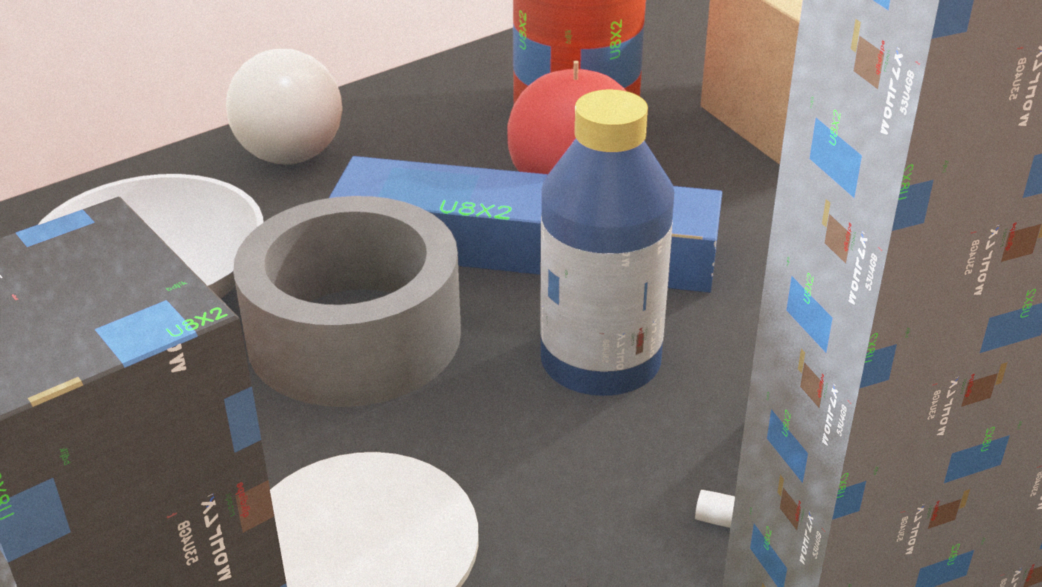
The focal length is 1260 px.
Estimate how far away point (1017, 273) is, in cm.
35.1
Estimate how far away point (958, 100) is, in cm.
30.4
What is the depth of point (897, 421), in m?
0.370
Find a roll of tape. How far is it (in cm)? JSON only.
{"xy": [350, 336], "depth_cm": 55.5}
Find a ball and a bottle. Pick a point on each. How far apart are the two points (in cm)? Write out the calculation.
Ball: pixel (283, 106), depth: about 70.6 cm
Bottle: pixel (605, 251), depth: about 53.5 cm
Offset in the image plane: about 19.0 cm
Depth offset = 70.6 - 53.5 = 17.1 cm
Distance = sqrt(offset in the image plane^2 + depth offset^2) = sqrt(19.0^2 + 17.1^2) = 25.6 cm
